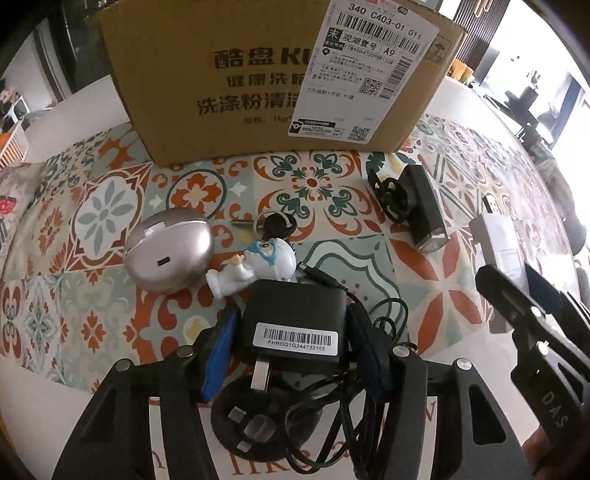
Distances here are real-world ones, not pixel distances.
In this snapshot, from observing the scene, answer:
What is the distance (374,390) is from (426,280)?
0.118 meters

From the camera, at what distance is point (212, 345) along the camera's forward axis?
0.263 ft

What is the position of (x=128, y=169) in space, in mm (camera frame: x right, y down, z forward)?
(-157, -78, 164)

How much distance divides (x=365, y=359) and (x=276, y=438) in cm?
6.2

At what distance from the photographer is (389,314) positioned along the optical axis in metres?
0.141

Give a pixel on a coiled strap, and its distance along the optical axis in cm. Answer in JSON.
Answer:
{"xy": [397, 198], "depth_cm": 16.3}

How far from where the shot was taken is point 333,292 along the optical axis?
111 millimetres

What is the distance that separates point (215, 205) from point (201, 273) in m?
0.057

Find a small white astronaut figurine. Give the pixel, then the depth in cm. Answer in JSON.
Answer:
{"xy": [254, 269], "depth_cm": 11.6}

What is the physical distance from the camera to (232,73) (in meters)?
0.101

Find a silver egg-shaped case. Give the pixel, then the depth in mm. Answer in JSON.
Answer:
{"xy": [169, 254], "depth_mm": 113}

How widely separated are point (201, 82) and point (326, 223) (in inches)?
5.10

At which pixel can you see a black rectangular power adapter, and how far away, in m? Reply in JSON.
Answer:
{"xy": [297, 325], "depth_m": 0.098}

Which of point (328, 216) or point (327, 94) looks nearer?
point (327, 94)

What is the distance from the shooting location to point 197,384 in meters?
0.063

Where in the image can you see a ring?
(276,225)

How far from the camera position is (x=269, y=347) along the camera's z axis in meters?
0.090

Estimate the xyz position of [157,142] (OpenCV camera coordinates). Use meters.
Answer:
(-0.104, -0.083, 0.137)

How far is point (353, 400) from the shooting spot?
0.118 meters

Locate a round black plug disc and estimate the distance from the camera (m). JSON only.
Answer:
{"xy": [258, 421], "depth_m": 0.087}

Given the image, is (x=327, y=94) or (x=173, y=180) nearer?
(x=327, y=94)

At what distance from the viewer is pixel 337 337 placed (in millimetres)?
95

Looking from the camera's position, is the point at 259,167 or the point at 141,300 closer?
the point at 141,300
